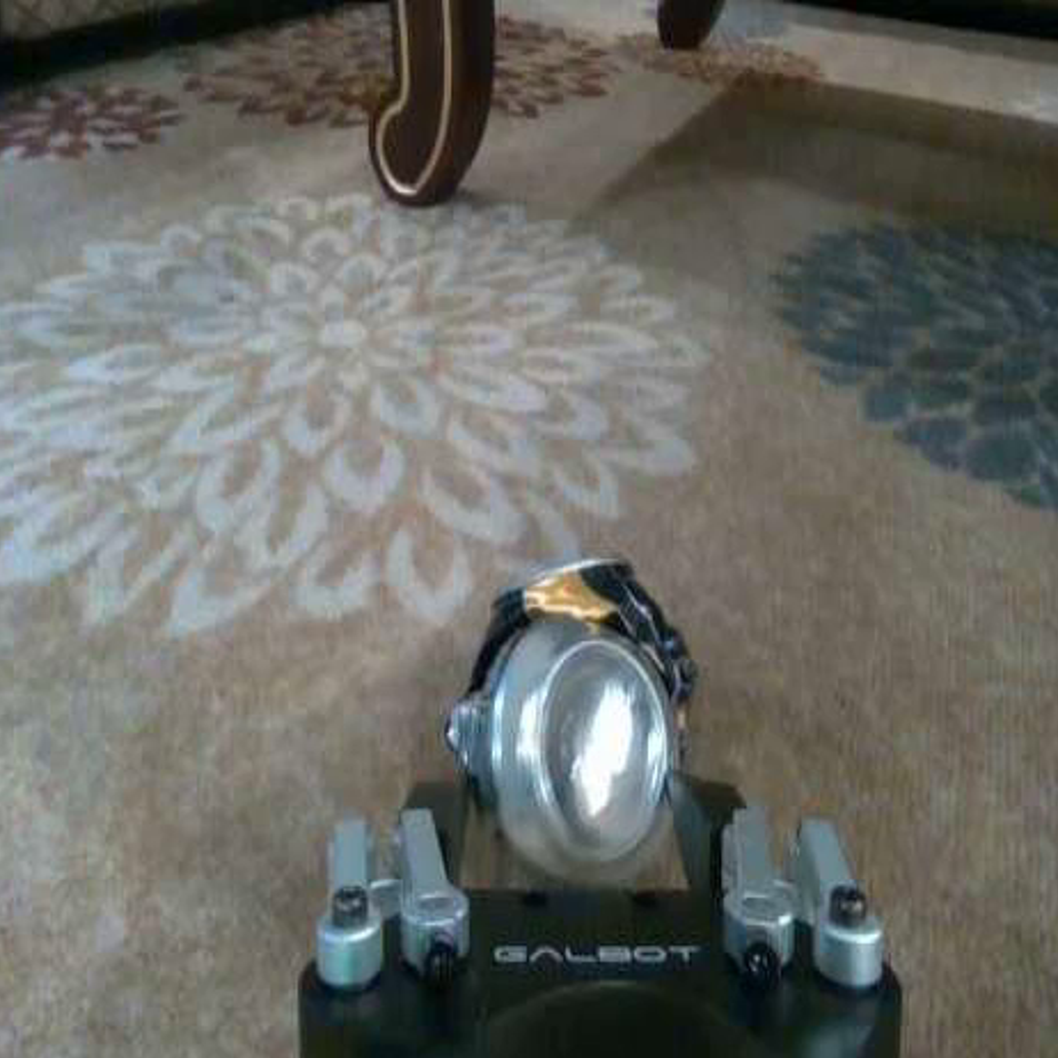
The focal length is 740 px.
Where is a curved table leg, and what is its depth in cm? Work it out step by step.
Position in the image: (427, 127)
Opposite edges: (392, 92), (489, 109)
Span in the image = √((489 - 392)² + (109 - 92)²) = 98 px
True span ≈ 7.9 cm
Depth = focal length · true span / span in the image = 740 · 7.9 / 98 = 59.7 cm
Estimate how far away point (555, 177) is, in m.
0.69
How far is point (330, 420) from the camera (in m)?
0.41
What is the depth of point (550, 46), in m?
1.08
